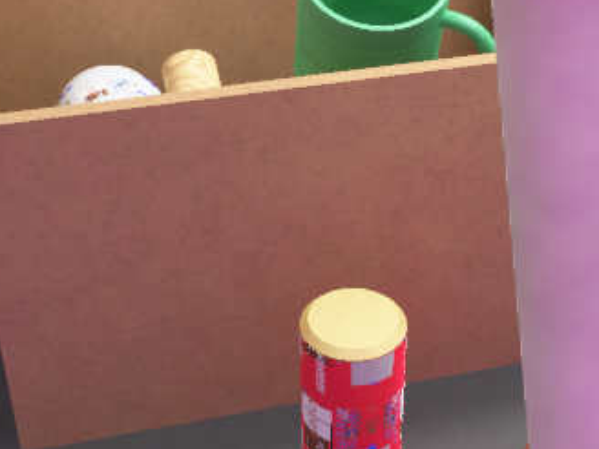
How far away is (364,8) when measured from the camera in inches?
31.70

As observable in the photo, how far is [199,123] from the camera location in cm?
64.9

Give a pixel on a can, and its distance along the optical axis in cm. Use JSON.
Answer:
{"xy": [351, 407], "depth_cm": 64.1}

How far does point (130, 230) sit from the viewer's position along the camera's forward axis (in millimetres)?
678

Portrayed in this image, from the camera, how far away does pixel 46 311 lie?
2.287ft

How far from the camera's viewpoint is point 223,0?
2.928 ft

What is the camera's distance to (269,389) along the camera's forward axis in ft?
2.526
